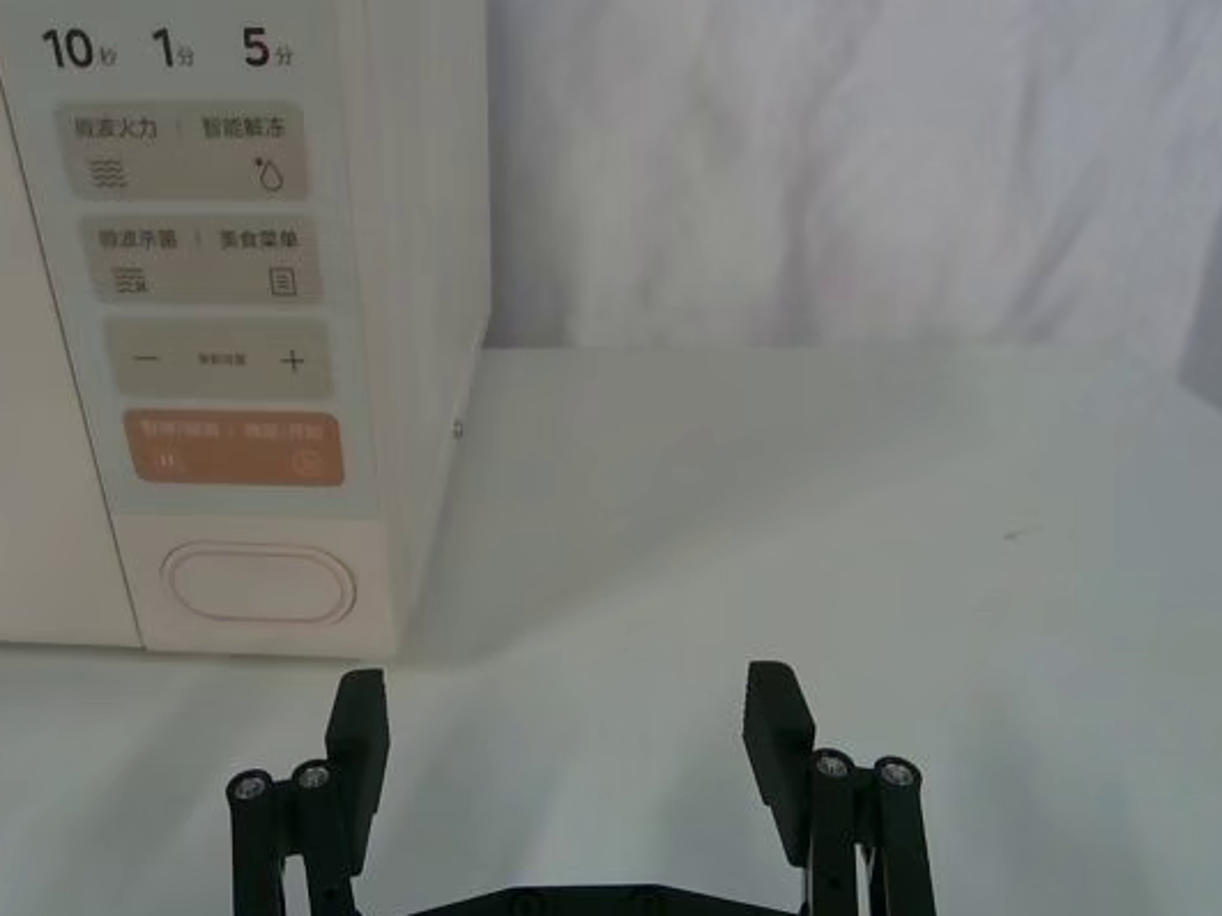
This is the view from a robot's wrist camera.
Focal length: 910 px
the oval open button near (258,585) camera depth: 26.5 centimetres
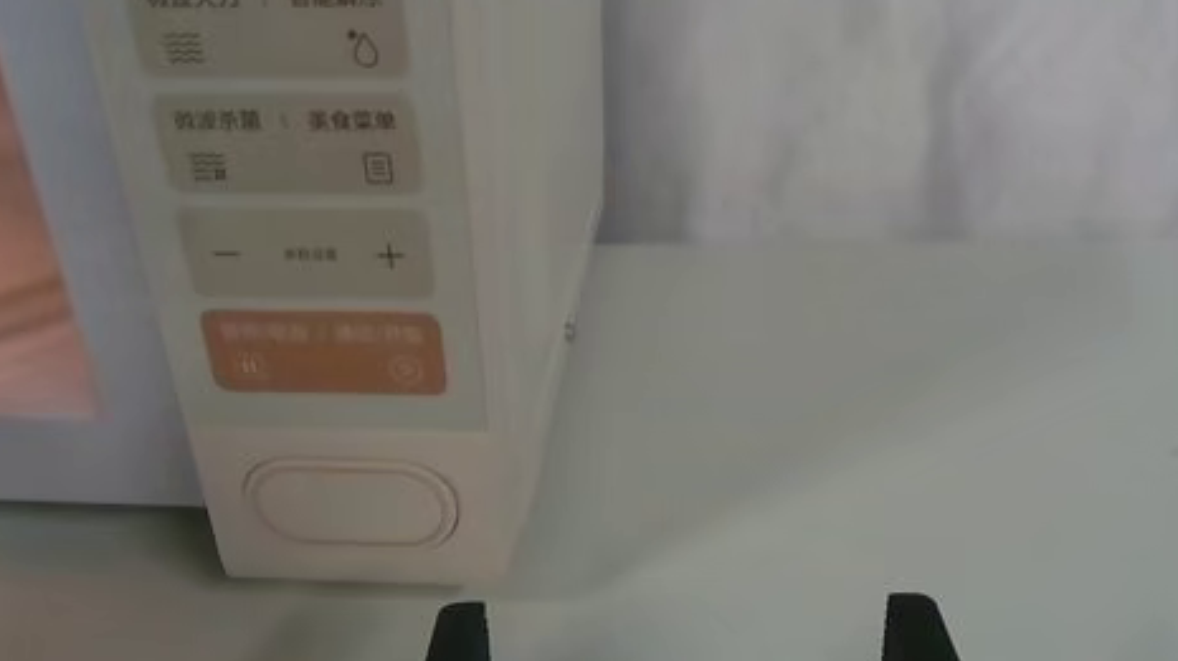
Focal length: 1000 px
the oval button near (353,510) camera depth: 26.5 centimetres
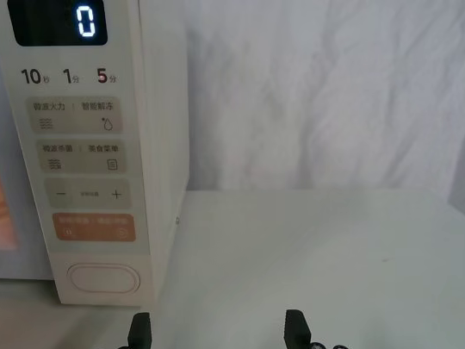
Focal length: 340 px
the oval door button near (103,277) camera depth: 26.4 centimetres
